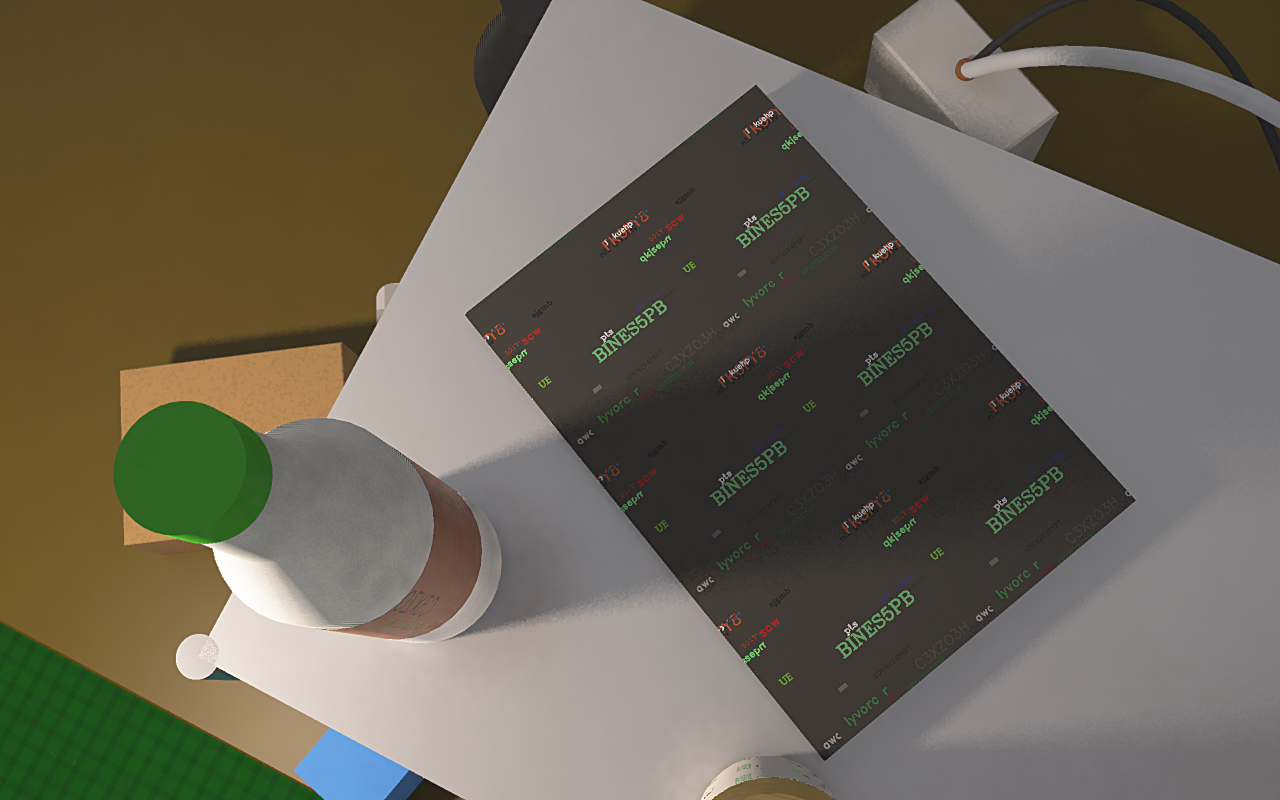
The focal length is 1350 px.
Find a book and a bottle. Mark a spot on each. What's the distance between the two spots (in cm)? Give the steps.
Book: pixel (797, 418), depth ≈ 51.1 cm
Bottle: pixel (313, 521), depth ≈ 34.2 cm
Gap across the image ≈ 14.4 cm
Depth gap = 51.1 - 34.2 = 16.9 cm
Distance = √(gap across the image² + depth gap²) = √(14.4² + 16.9²) = 22.2 cm
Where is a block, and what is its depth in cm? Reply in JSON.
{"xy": [354, 771], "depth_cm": 83.8}
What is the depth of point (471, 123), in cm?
100.5
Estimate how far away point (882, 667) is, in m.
0.49
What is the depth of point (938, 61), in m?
0.89
